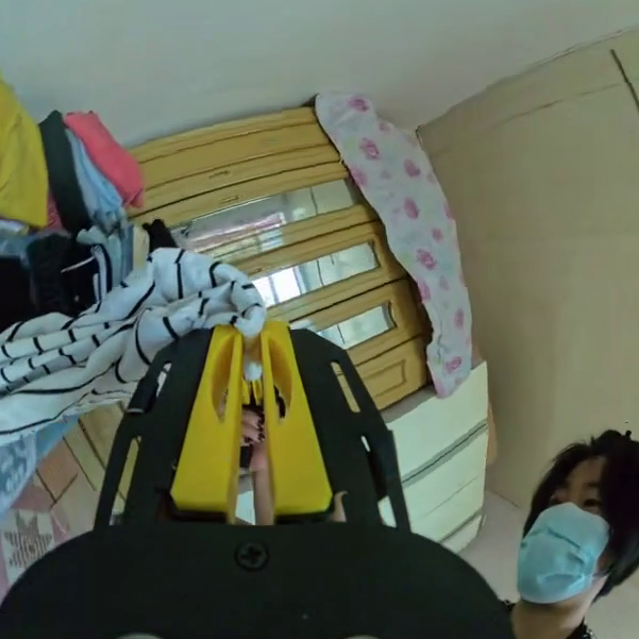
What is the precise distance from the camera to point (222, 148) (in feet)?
4.93

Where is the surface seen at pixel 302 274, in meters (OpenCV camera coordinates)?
(-0.098, -0.268, 1.785)

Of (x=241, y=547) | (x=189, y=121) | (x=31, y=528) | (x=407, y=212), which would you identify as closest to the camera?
(x=241, y=547)

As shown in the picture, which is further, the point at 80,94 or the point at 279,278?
the point at 279,278

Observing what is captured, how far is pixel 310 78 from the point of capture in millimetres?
1439

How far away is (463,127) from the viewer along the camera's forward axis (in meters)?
2.45

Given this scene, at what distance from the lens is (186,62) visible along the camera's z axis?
3.017 feet

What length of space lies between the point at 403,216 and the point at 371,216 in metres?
0.23

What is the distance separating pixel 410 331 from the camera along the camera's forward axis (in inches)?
85.08

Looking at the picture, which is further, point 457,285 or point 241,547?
point 457,285

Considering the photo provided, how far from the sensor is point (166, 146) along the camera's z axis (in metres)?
1.36

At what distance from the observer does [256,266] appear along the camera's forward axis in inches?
65.18

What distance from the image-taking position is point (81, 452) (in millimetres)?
1173

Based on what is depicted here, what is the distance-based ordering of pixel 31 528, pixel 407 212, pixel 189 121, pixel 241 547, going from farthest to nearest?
pixel 407 212
pixel 189 121
pixel 31 528
pixel 241 547

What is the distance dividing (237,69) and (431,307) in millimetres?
1817

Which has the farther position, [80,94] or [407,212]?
[407,212]

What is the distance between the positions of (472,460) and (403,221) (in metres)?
2.16

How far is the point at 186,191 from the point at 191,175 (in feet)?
0.34

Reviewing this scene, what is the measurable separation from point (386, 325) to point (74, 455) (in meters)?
2.12

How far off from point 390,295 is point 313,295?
59.0 centimetres

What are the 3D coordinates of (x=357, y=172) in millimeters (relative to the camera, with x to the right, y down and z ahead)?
(281, -952, 1841)

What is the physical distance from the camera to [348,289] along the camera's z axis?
1.92m

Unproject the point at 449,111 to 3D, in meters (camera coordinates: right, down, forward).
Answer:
(1.410, -2.053, 2.489)
